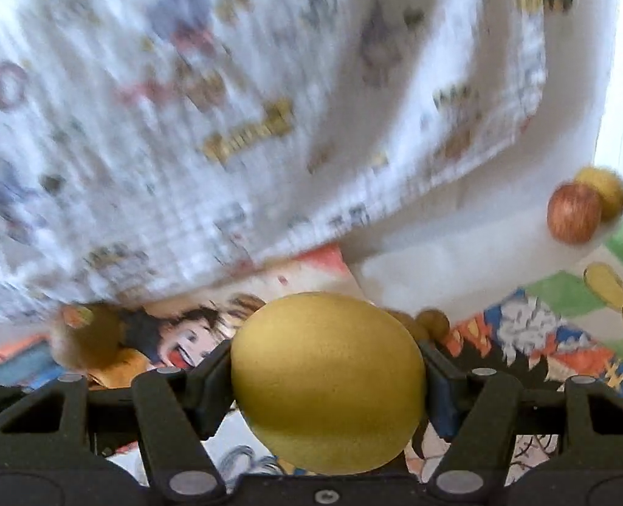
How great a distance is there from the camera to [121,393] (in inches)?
3.58

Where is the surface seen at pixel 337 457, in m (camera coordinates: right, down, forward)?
(0.006, 0.051, 0.107)

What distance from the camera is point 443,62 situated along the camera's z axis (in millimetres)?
329

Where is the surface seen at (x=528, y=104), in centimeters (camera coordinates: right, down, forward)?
(20.5, -14.1, 38.0)

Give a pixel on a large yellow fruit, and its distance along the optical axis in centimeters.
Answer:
(328, 382), 10.6 centimeters

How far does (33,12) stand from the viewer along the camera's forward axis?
0.212m

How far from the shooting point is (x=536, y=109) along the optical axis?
1.258 ft

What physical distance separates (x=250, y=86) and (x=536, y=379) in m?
0.303

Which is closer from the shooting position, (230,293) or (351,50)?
(351,50)

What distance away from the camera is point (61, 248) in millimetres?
312

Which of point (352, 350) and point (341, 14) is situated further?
point (341, 14)

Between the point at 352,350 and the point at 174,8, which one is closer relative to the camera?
the point at 352,350

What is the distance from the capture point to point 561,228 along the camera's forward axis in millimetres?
430

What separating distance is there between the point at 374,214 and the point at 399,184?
0.034 meters

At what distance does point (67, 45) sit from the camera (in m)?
0.233

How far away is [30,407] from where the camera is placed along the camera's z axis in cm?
7.2

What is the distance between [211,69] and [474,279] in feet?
0.987
